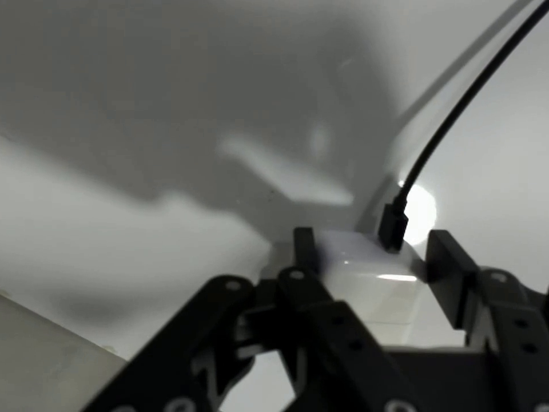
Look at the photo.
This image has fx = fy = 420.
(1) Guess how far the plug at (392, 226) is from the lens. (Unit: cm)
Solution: Its depth is about 17.1 cm.
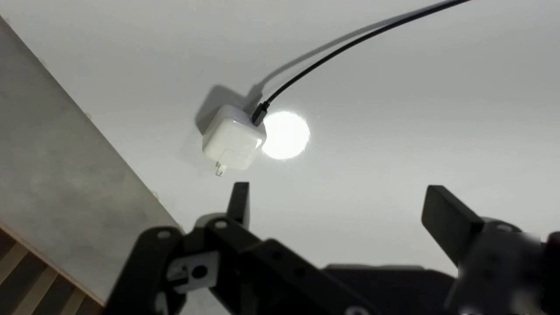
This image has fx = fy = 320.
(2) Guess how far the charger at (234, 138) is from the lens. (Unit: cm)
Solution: Its depth is about 27.2 cm.
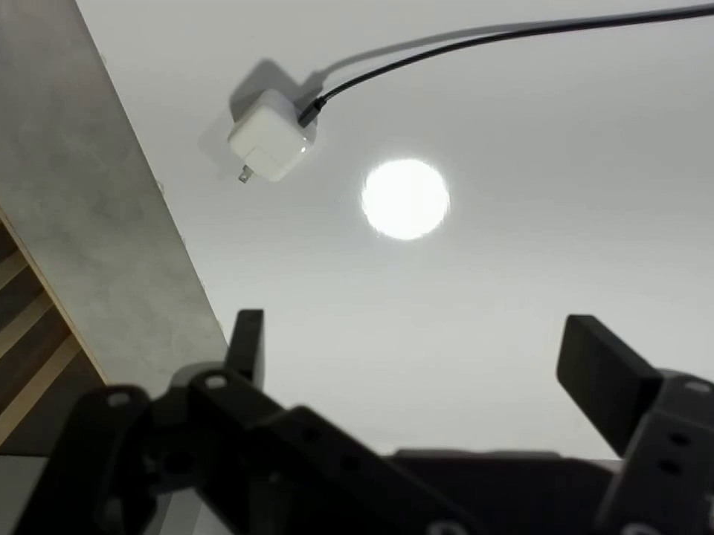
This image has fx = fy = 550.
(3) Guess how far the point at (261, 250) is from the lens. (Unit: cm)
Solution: Its depth is about 45.4 cm.
